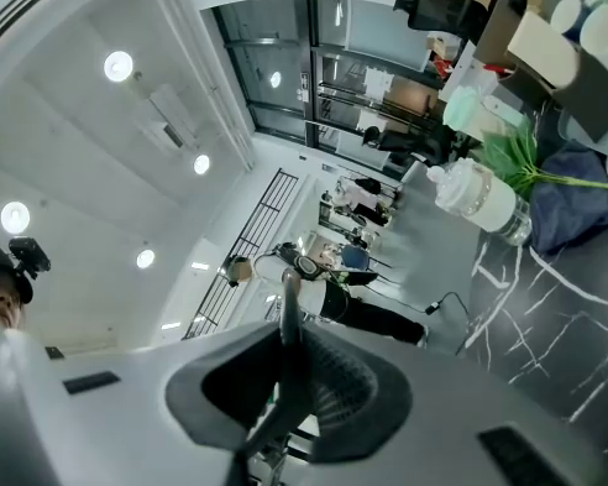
Does this frame include the person? Answer in JSON.

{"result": true}

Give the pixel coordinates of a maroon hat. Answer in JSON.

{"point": null}

